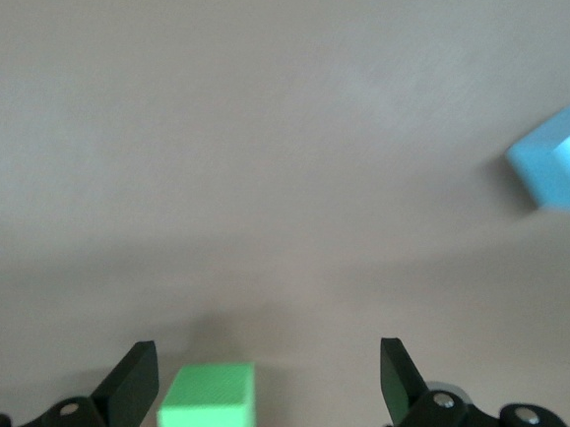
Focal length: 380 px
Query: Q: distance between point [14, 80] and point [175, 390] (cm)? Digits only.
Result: 26.5
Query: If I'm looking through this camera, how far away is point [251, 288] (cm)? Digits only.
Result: 31.4
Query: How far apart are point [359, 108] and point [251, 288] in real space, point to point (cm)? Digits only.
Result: 17.0
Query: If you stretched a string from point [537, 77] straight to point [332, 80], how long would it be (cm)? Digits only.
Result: 16.8
